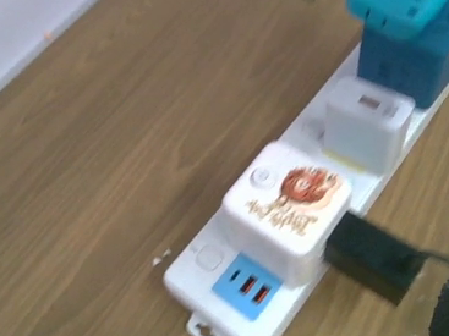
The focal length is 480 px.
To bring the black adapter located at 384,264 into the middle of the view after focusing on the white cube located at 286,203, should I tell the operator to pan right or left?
right

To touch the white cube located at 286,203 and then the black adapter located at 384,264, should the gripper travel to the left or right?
right

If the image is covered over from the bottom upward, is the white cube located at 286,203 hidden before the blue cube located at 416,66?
yes

